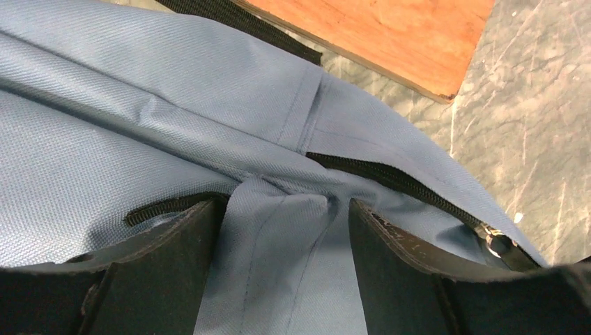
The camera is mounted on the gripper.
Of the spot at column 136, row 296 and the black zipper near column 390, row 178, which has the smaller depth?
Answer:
Between the spot at column 136, row 296 and the black zipper near column 390, row 178, the lens is nearest to the spot at column 136, row 296.
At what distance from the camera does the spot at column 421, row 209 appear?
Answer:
Looking through the camera, the spot at column 421, row 209 is about 0.160 m away.
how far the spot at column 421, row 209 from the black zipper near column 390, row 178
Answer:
The estimated distance from the black zipper near column 390, row 178 to the spot at column 421, row 209 is 0.027 m.
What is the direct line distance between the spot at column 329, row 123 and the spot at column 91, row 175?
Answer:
Going straight from the spot at column 329, row 123 to the spot at column 91, row 175 covers 0.111 m.
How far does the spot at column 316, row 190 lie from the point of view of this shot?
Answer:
The spot at column 316, row 190 sits 0.147 m from the camera.
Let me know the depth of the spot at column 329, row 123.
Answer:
As far as I can tell, the spot at column 329, row 123 is 0.158 m from the camera.
